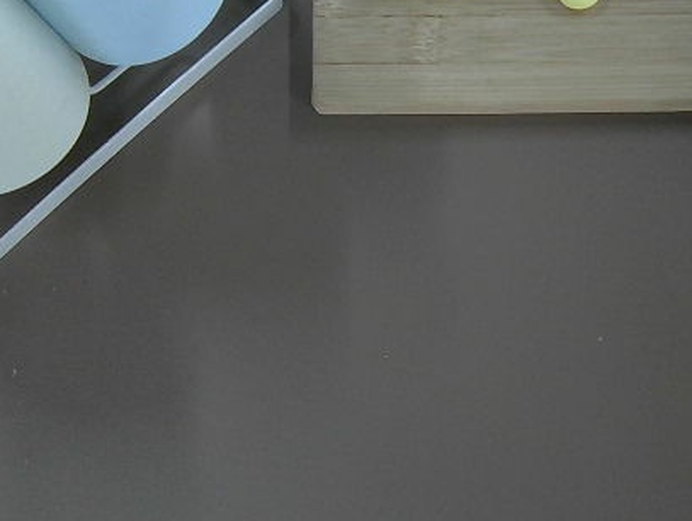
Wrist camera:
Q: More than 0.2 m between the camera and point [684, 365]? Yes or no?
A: yes
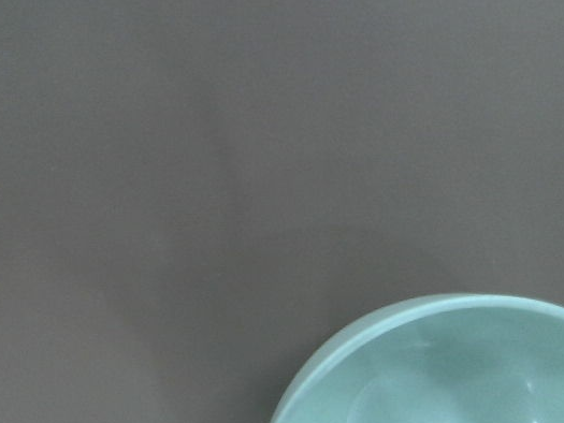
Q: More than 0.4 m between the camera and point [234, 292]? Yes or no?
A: no
